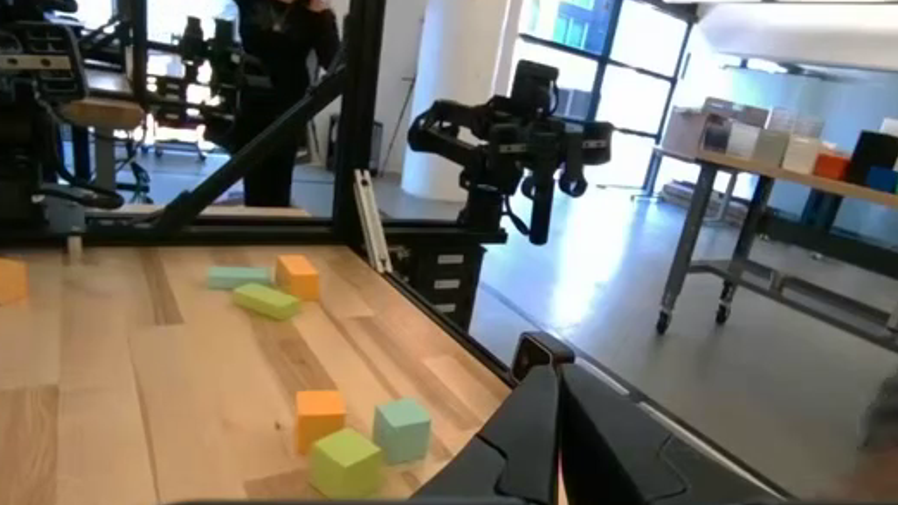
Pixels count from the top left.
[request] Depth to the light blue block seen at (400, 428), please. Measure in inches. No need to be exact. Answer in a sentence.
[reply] Measured from the camera, the light blue block seen at (400, 428) is 15 inches away.
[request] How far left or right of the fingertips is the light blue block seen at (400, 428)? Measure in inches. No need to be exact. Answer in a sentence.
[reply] To be in line with the light blue block seen at (400, 428), the fingertips should slide 3 inches to the left.
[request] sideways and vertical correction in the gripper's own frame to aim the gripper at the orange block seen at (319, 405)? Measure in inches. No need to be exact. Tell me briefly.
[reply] It's 5 inches to the left and 6 inches down.
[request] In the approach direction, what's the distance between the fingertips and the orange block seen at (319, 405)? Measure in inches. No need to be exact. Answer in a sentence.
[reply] The orange block seen at (319, 405) lies ahead of the gripper tips, along the gripper axis, by 9 inches.
